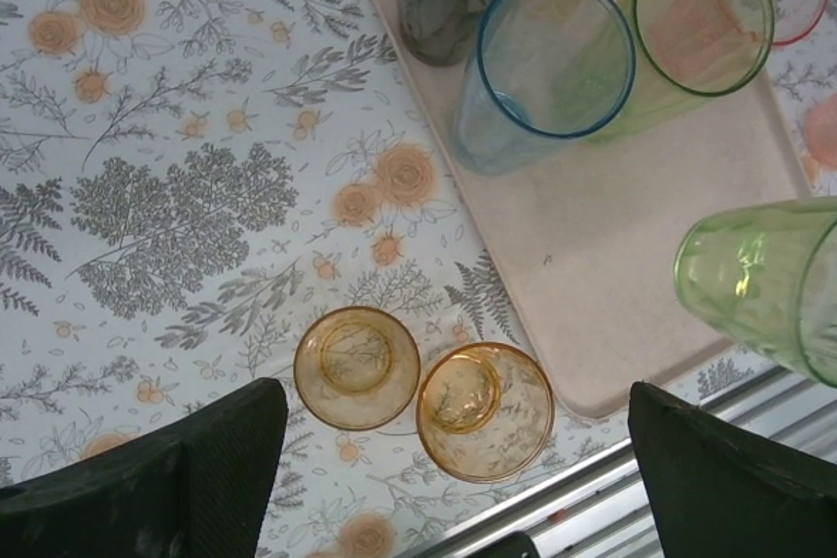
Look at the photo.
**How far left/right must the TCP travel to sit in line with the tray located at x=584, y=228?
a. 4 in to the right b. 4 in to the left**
a. 4 in to the right

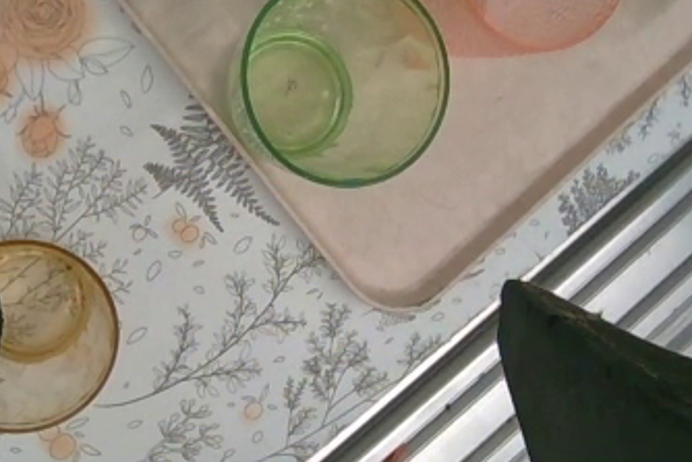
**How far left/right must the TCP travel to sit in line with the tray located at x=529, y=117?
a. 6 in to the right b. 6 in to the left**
a. 6 in to the right

